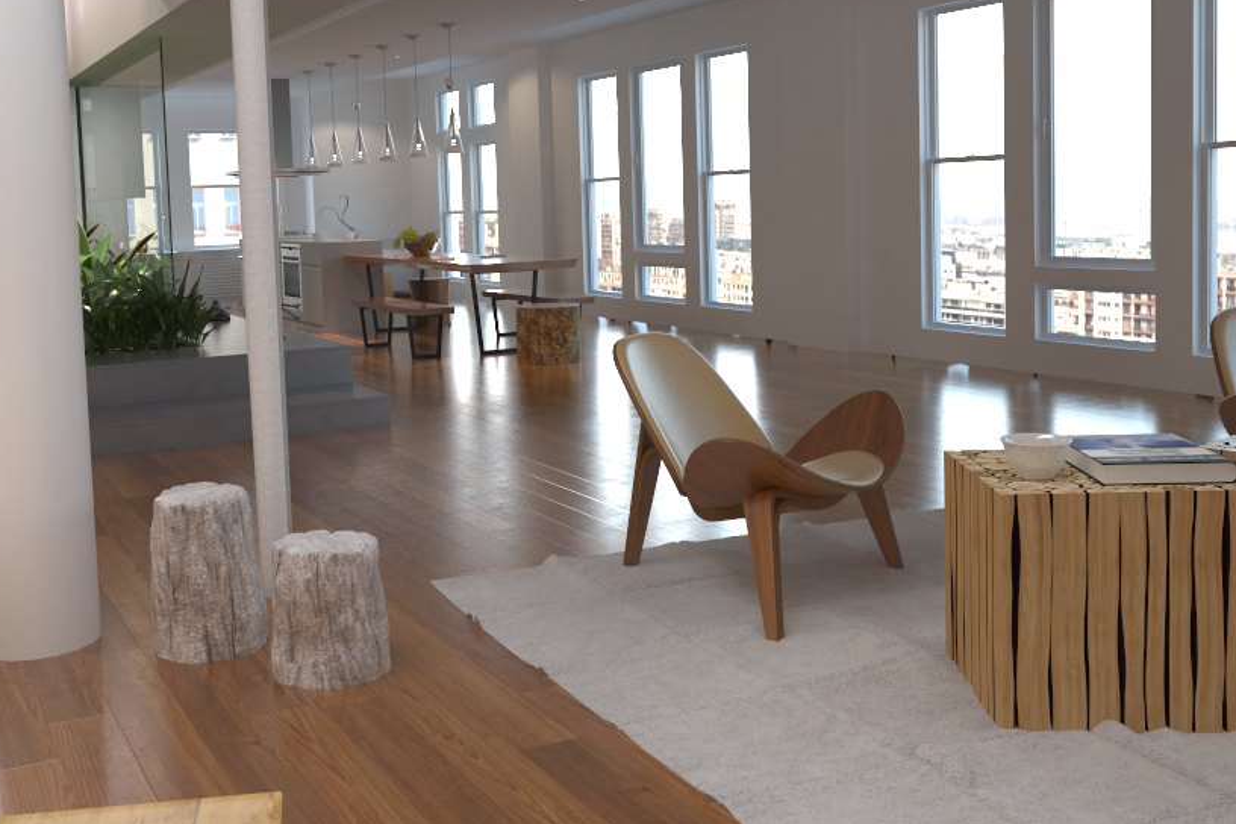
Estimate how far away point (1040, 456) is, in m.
2.927
